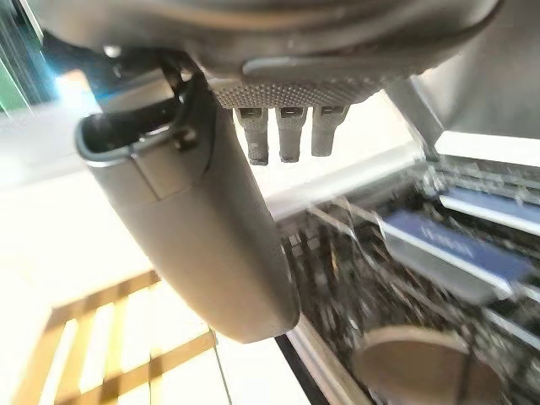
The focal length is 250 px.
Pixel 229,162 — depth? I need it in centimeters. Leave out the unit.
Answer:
6.0
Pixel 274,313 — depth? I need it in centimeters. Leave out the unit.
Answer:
8.6
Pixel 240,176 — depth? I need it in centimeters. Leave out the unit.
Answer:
6.5
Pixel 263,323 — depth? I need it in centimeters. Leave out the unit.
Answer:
8.7
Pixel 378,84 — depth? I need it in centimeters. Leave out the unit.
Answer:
6.1
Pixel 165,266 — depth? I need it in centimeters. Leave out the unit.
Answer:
6.5
